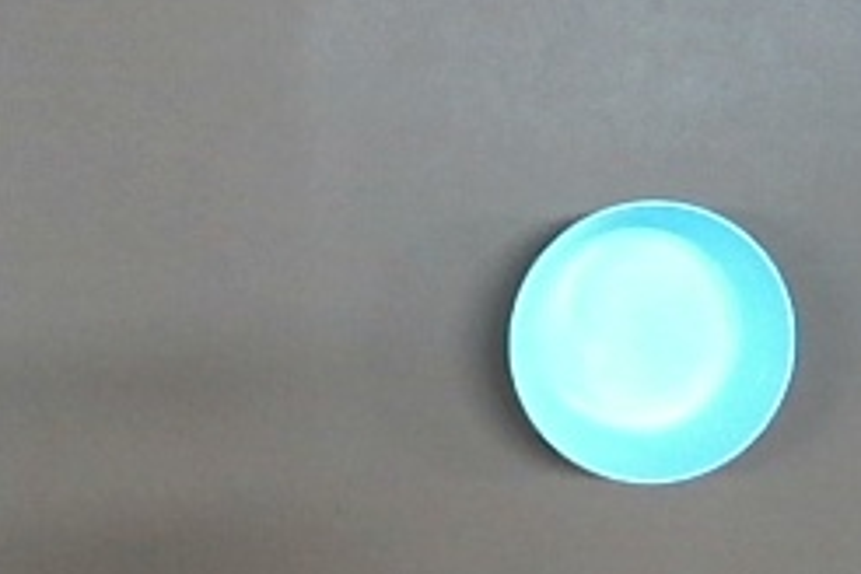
Planning a pinch grasp: is the blue bowl narrower than the 19 centimeters finger gap? Return JSON.
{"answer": true}
